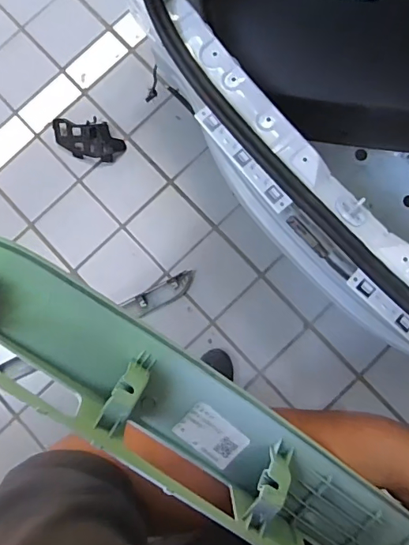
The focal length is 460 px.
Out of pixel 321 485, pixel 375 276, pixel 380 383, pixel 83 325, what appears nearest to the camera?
pixel 83 325

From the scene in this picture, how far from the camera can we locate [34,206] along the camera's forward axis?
153.7cm

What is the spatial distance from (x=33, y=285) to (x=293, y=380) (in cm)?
127.1

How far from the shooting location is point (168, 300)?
1.446 metres

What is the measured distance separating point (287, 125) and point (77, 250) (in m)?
0.928

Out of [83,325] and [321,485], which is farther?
[321,485]

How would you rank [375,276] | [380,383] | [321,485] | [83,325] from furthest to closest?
[380,383] → [375,276] → [321,485] → [83,325]

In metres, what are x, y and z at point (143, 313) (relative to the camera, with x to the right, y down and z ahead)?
(-0.191, 0.128, 1.452)

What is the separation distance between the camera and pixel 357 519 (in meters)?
0.352

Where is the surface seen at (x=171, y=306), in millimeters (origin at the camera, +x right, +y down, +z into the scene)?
(-103, 106, 1457)

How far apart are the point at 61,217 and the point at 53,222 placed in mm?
34

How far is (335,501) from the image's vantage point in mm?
346

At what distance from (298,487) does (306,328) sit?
1124 mm

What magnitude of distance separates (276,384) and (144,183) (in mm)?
770

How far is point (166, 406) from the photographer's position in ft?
1.039

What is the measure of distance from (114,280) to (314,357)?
2.245 ft

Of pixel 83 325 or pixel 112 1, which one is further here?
pixel 112 1

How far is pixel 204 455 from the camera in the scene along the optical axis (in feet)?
1.079

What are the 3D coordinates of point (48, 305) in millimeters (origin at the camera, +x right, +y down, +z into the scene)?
(-96, 20, 287)

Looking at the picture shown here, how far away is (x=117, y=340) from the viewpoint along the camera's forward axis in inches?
11.72

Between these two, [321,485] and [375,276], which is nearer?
[321,485]

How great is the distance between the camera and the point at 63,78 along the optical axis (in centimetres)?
153.6

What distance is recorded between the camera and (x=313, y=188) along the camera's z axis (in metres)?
0.831
